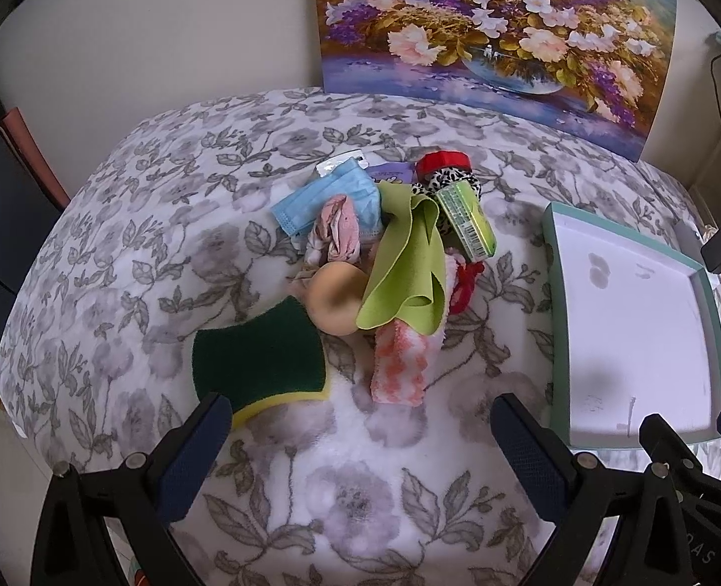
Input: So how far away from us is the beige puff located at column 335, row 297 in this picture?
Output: roughly 19.6 cm
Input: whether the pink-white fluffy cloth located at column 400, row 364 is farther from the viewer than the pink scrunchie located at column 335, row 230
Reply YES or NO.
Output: NO
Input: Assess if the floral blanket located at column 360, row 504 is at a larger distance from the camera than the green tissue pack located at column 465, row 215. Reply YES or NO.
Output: NO
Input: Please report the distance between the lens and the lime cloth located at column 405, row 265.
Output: roughly 16.3 cm
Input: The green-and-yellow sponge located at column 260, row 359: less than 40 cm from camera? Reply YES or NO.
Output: YES
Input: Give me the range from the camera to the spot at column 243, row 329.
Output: roughly 20.5 cm
